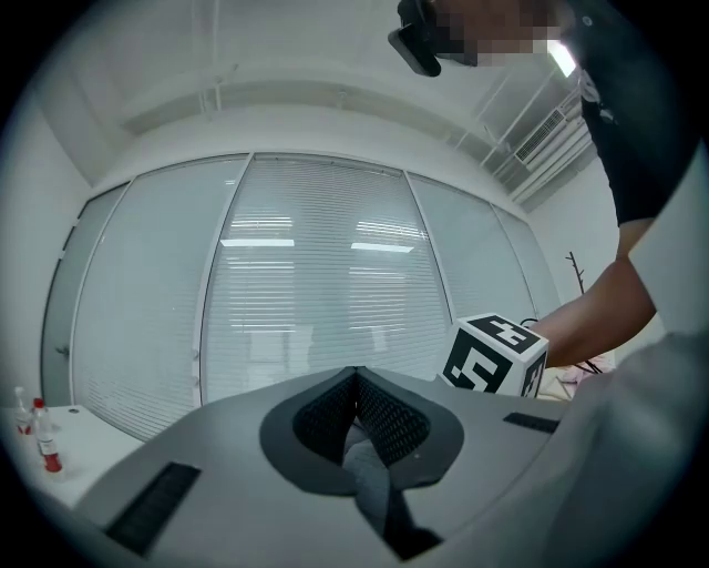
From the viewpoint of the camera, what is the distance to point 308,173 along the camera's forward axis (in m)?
0.86

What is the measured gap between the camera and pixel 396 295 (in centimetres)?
71.6

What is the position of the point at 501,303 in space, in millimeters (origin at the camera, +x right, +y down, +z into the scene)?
(940, 110, 872)

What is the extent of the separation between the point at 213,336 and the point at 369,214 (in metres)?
0.90

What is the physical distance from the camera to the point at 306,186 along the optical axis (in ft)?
2.69

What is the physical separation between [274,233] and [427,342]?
2.714ft

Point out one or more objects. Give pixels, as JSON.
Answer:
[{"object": "cloth", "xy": [371, 479]}]

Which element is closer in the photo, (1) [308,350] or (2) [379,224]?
(1) [308,350]

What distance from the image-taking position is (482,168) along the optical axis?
173.0cm

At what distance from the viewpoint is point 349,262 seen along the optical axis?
2.364 feet

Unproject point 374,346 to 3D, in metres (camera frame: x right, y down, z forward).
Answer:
(0.077, 0.234, 0.623)

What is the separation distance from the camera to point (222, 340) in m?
0.50

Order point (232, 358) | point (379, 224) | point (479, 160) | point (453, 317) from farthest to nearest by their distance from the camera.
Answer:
point (479, 160)
point (379, 224)
point (453, 317)
point (232, 358)

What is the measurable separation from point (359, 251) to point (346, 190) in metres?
0.41

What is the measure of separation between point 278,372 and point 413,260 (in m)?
0.76

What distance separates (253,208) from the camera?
2.306 ft

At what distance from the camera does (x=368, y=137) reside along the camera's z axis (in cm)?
119.1

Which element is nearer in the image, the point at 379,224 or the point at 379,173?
the point at 379,224
